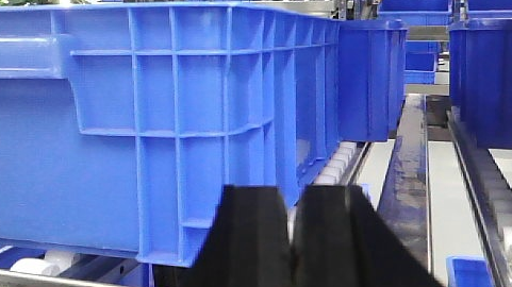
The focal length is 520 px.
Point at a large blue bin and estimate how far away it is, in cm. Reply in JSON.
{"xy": [483, 45], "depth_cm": 69.4}
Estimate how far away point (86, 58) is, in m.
0.341
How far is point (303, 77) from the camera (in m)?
0.512
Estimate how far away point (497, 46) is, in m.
0.687
